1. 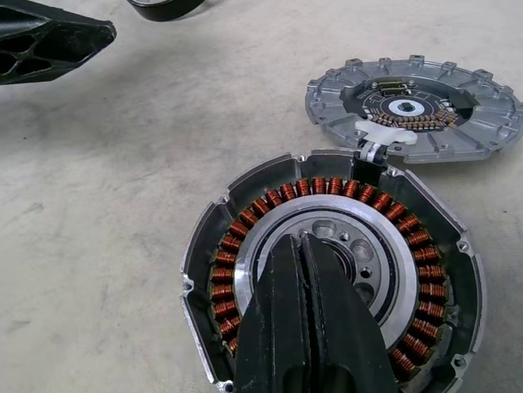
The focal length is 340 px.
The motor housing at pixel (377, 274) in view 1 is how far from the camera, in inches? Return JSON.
{"answer_in": 4.1}
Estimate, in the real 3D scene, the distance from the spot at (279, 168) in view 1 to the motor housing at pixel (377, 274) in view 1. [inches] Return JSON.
{"answer_in": 2.1}
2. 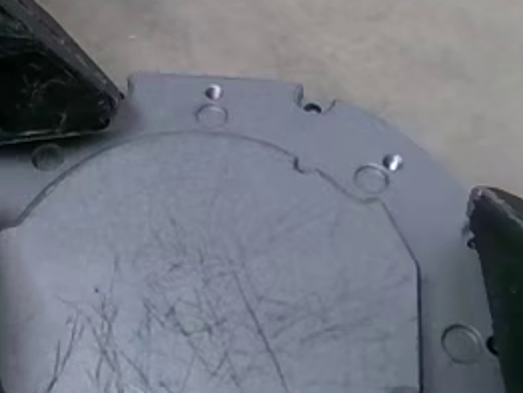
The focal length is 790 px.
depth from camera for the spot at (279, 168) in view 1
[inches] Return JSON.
{"answer_in": 5.2}
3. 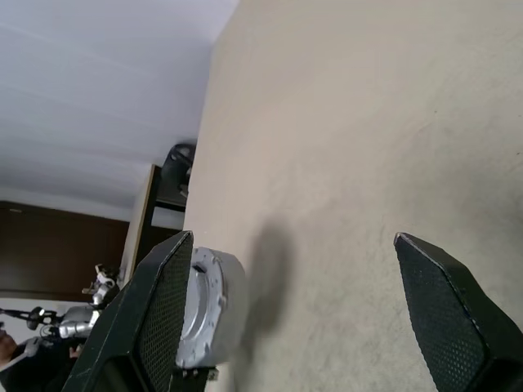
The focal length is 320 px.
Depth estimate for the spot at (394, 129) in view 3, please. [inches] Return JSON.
{"answer_in": 7.5}
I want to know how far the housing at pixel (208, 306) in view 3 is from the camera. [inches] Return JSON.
{"answer_in": 9.4}
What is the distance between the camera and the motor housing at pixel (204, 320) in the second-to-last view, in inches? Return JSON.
{"answer_in": 3.8}
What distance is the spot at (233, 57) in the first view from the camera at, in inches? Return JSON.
{"answer_in": 8.7}
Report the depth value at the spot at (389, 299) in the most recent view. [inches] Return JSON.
{"answer_in": 6.7}
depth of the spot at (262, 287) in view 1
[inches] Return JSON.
{"answer_in": 3.0}
